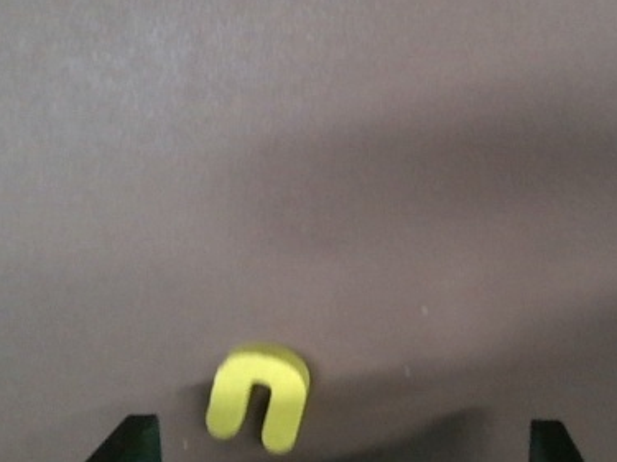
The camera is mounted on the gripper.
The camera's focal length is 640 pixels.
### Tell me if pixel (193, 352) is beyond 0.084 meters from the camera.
yes

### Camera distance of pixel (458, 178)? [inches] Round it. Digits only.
6

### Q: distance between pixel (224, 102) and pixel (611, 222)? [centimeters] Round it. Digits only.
10

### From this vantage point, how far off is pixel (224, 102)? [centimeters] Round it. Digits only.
16

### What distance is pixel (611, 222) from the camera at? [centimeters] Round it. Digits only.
15

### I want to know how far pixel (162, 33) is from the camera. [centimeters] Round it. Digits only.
16

